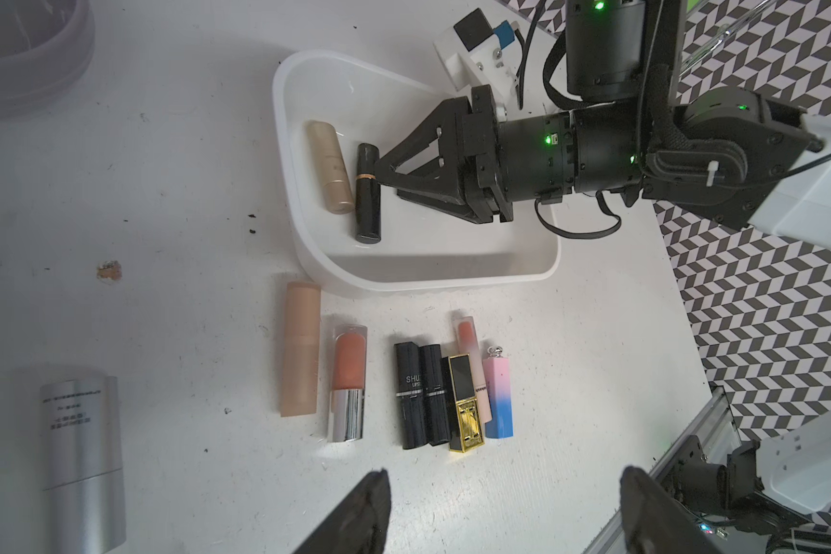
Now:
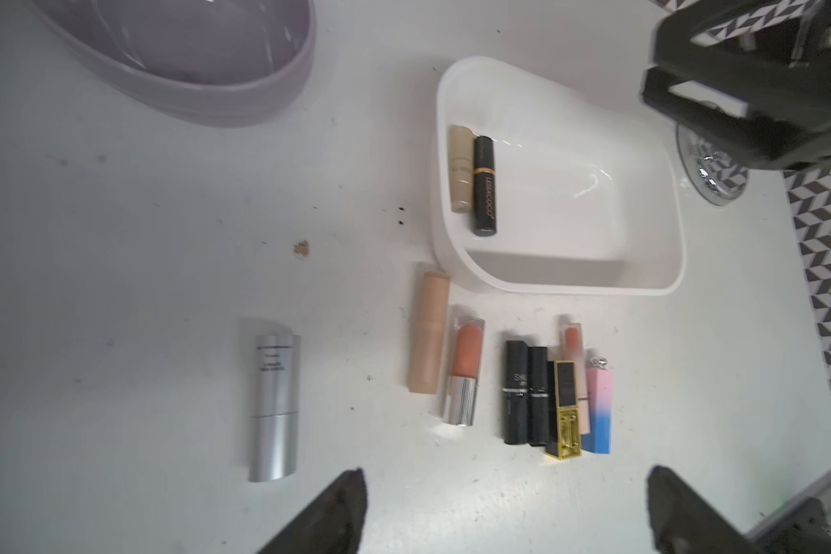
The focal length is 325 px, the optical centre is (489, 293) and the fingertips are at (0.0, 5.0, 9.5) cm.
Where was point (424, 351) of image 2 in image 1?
[296, 370]
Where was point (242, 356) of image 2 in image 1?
[25, 415]
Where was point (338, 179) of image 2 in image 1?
[158, 185]
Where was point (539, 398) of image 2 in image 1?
[436, 396]
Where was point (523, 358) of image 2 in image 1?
[414, 359]
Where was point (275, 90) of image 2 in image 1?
[37, 72]
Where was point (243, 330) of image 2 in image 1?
[24, 382]
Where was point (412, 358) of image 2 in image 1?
[282, 380]
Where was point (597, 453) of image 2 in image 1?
[502, 438]
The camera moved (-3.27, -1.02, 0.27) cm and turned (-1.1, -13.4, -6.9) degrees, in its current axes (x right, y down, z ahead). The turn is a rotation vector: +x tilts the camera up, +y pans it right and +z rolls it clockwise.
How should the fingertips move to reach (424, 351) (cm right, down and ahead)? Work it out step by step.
In image 1: (296, 370)
Lens distortion: small
Corrected for the turn = (296, 370) rotated by (1.1, 13.4, 6.9) degrees = (382, 339)
Shift in x = 382 - 424 = -42 px
Pixels from centre = 382 - 489 = -107 px
Depth = (focal length * move right - pixels from centre * move ahead) / shift = (325 * (-3.27) - (-107) * 0.27) / (-42) = (-1062.75 - (-28.89)) / (-42) = -1033.86 / (-42) = 24.6 cm
Right of the camera ≈ -5.0 cm
Down from the camera ≈ 4.1 cm
Offset = (right, down, depth) - fingertips = (-5.0, 4.1, 24.6) - (0.0, 5.0, 9.5) = (-5.0, -0.9, 15.1) cm
Is that point where the fingertips would close? no
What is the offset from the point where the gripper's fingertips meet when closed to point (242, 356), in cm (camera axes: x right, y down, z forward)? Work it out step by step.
In image 1: (25, 415)
Lens distortion: small
Corrected for the turn = (25, 415) rotated by (1.1, 13.4, 6.9) degrees = (195, 341)
Shift in x = 195 - 242 = -47 px
Pixels from centre = 195 - 489 = -294 px
Depth = (focal length * move right - pixels from centre * move ahead) / shift = (325 * (-3.27) - (-294) * 0.27) / (-47) = (-1062.75 - (-79.38)) / (-47) = -983.37 / (-47) = 20.9 cm
Right of the camera ≈ -16.1 cm
Down from the camera ≈ 3.8 cm
Offset = (right, down, depth) - fingertips = (-16.1, 3.8, 20.9) - (0.0, 5.0, 9.5) = (-16.1, -1.2, 11.4) cm
Is that point where the fingertips would close? no
